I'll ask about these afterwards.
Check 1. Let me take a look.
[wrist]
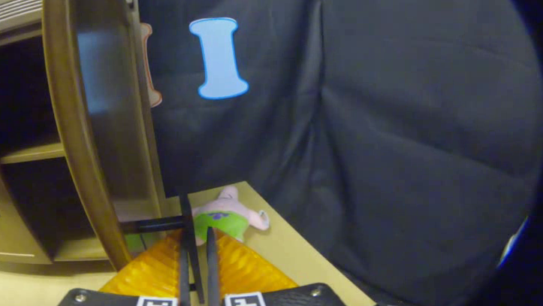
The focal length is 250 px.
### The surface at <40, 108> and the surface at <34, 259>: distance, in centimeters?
The straight-line distance between the surface at <40, 108> and the surface at <34, 259> is 44.3 cm.

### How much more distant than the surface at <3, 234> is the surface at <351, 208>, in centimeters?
The range offset of the surface at <351, 208> beyond the surface at <3, 234> is 81.0 cm.

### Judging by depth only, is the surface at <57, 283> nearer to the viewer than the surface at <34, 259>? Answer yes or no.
No

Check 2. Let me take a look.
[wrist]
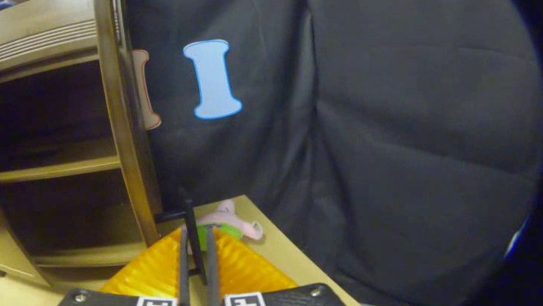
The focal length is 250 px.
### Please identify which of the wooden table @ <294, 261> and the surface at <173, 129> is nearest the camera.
Of the wooden table @ <294, 261> and the surface at <173, 129>, nearest the camera position is the wooden table @ <294, 261>.

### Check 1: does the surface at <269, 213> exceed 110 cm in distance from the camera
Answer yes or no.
No

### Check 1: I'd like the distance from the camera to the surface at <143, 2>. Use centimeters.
The camera is separated from the surface at <143, 2> by 49.7 cm.

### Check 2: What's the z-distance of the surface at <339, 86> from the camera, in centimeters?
The distance from the camera to the surface at <339, 86> is 88.9 cm.

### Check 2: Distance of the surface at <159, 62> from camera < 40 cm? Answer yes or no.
No

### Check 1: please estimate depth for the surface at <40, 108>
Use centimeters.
The surface at <40, 108> sits 38.1 cm from the camera.

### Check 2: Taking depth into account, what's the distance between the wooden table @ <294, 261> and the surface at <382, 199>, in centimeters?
The straight-line distance between the wooden table @ <294, 261> and the surface at <382, 199> is 49.4 cm.

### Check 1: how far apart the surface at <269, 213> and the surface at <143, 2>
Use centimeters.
The surface at <143, 2> lies at a distance from the surface at <269, 213> of about 82.4 cm.

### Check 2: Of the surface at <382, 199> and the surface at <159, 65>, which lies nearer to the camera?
Of the surface at <382, 199> and the surface at <159, 65>, the lower depth value goes to the surface at <159, 65>.

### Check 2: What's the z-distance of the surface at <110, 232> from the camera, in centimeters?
In camera coordinates, the surface at <110, 232> has a depth of 51.8 cm.

